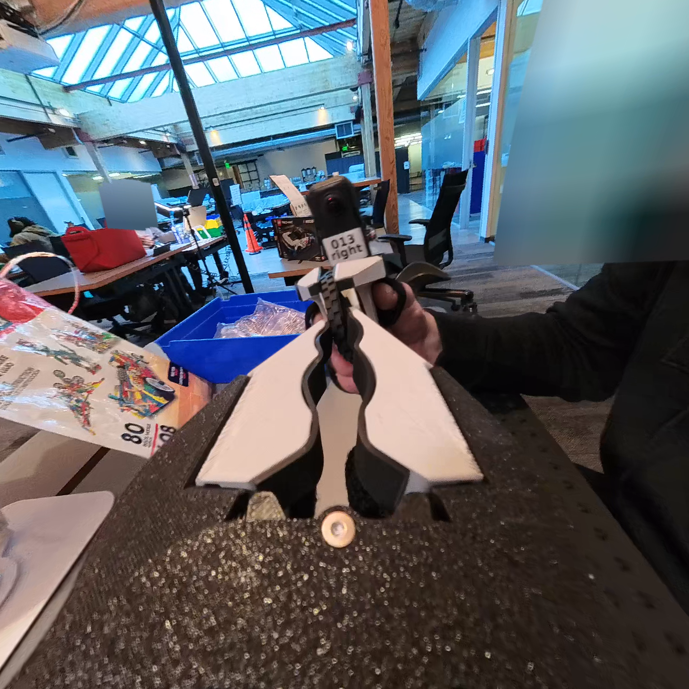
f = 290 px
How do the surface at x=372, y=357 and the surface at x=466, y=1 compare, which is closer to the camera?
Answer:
surface at x=372, y=357
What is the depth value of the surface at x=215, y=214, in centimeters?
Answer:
435.4
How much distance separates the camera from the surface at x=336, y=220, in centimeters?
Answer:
27.7
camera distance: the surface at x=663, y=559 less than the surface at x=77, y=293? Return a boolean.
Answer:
true
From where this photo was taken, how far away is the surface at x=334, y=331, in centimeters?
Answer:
13.2
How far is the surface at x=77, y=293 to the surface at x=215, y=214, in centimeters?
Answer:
457.5
